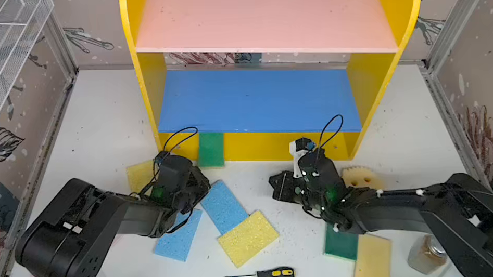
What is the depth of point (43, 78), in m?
1.147
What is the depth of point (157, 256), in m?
0.853
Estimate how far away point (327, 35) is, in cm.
72.1
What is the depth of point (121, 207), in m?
0.506
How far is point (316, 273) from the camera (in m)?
0.823
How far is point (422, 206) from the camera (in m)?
0.521
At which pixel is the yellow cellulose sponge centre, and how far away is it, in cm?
(249, 236), 86.8 cm
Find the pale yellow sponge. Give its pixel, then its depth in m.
(373, 253), 0.843 m
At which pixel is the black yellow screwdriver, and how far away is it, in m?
(276, 273), 0.808 m
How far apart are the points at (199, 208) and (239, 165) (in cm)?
14.8
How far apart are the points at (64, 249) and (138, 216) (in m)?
0.160
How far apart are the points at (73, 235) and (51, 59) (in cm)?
81.9
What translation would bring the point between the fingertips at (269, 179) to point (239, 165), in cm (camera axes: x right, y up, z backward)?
-7.3, 2.6, -4.7
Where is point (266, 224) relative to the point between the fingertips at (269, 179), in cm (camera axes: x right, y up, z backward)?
-1.3, -9.5, 4.4
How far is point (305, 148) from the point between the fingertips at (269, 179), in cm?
14.0
